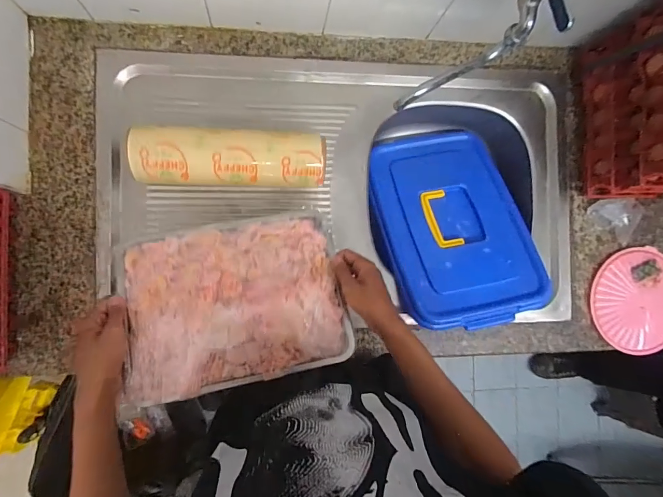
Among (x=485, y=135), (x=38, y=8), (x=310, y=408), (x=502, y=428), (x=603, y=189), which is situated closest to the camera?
(x=310, y=408)

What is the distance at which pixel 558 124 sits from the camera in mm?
739

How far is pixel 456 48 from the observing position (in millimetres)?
713

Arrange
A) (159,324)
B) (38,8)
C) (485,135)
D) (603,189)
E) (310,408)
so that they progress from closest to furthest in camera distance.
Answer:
(310,408) < (159,324) < (38,8) < (603,189) < (485,135)

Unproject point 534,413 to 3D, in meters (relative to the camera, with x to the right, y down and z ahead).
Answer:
(0.880, 0.724, 1.646)

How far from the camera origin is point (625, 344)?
74.8 centimetres

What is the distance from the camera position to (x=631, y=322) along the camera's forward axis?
0.749 m

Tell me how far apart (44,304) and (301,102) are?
57.6cm

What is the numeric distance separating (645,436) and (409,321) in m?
1.507

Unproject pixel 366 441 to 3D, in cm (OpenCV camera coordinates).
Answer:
(3.2, 18.5, 35.1)

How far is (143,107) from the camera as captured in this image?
636 mm

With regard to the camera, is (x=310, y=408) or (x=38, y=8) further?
(x=38, y=8)

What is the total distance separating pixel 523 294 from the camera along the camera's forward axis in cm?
68.0

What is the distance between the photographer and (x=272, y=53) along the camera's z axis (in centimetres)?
65.8

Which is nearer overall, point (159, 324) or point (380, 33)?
point (159, 324)

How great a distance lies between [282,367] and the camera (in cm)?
51.2

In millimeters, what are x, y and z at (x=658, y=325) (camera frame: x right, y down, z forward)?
(641, 152, 753)

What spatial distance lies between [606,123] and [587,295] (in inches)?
12.75

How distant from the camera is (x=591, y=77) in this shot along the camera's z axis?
69.2 cm

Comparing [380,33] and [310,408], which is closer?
[310,408]

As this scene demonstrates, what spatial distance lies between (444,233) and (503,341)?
237 millimetres

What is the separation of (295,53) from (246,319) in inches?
19.39

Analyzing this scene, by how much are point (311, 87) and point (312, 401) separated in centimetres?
55.0
